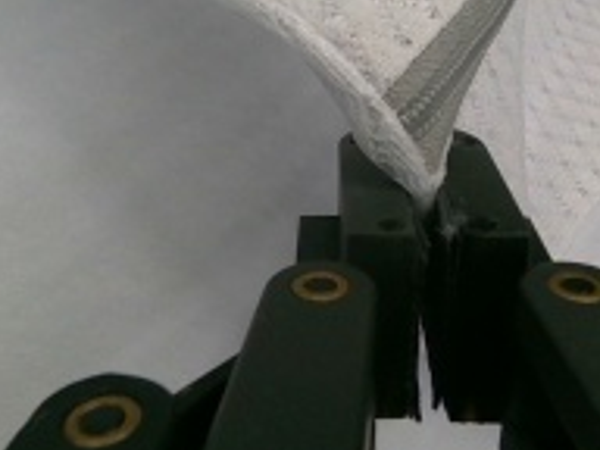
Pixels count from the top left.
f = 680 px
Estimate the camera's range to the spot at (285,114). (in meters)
0.130 meters

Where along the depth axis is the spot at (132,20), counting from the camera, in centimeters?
12.1 centimeters

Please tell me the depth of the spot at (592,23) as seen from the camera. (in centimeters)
17.2 centimeters

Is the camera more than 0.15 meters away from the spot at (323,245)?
no

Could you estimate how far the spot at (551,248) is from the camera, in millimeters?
151 millimeters

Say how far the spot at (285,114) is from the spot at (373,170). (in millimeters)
38 millimeters

